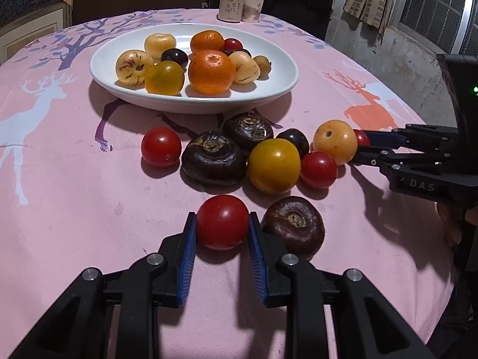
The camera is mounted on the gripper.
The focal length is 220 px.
Question: If you swept your gaze across the photo from one side edge to the other, which edge, left or right, should you start from to reach the pink deer-print cloth at (50, 181) as early as possible?
Answer: left

Question: Hooking the orange loquat and towing it rightward across the picture would take it which way, away from the centre or toward the centre?
Answer: away from the centre

Question: A laser rangefinder at the camera fires one pulse that strikes both the red cherry tomato at (222, 222) and the paper cup. Does the reflection off the red cherry tomato at (222, 222) come back later?
Answer: no

